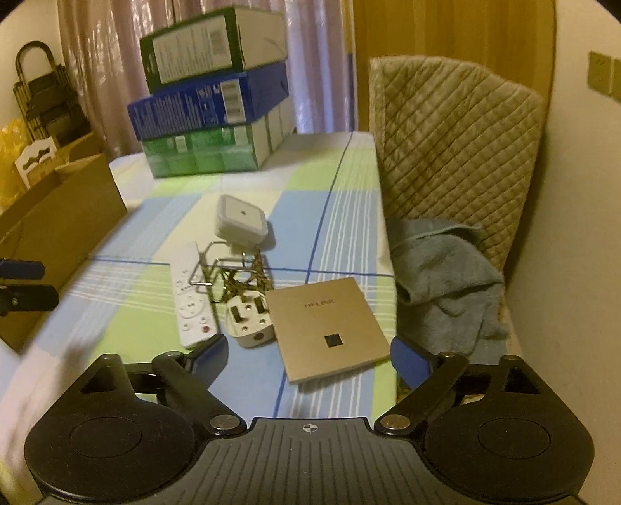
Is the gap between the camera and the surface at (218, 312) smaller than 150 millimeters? no
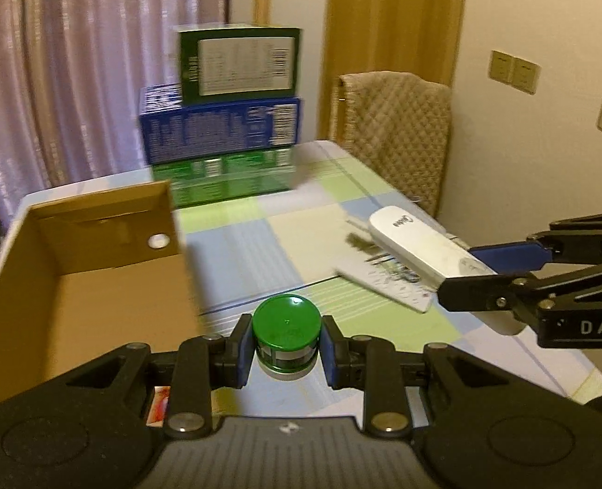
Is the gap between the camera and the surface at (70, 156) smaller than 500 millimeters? no
